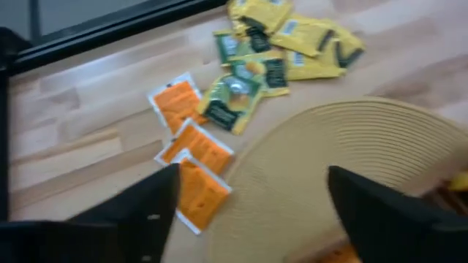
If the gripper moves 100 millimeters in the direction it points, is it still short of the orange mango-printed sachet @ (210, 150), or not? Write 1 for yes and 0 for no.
1
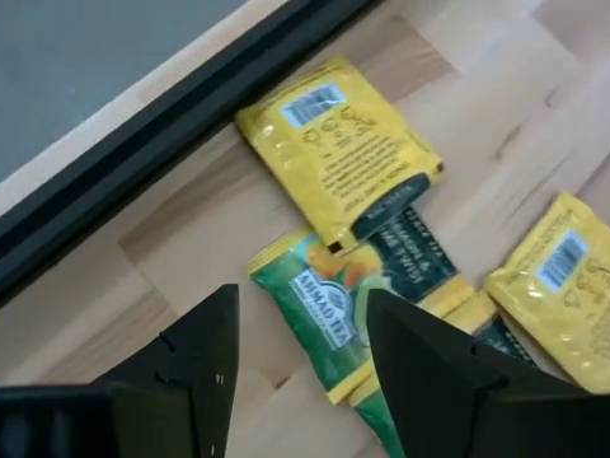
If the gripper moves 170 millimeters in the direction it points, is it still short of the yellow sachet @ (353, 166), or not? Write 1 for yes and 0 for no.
0
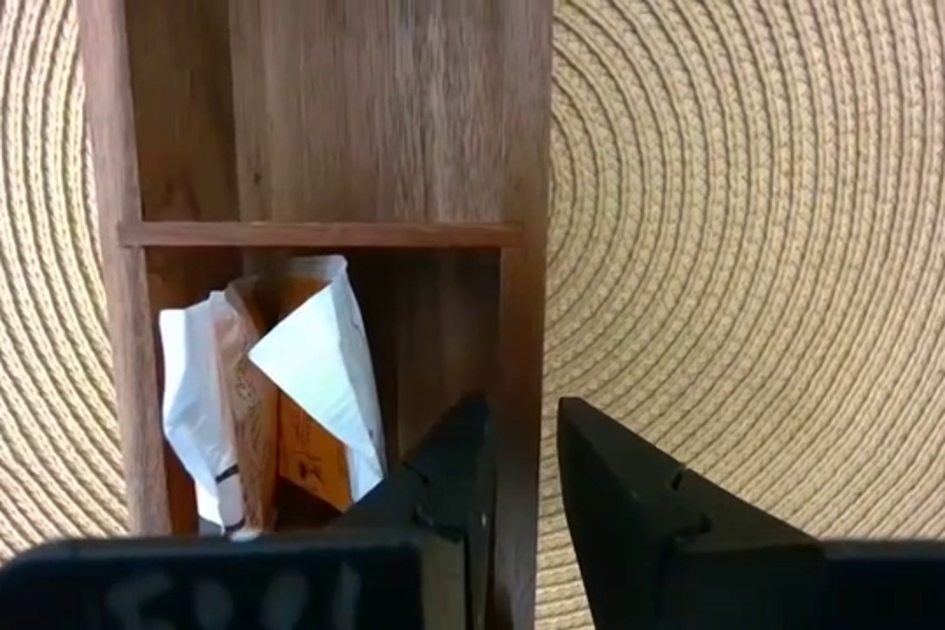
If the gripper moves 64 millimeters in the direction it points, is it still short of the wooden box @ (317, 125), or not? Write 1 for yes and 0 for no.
0
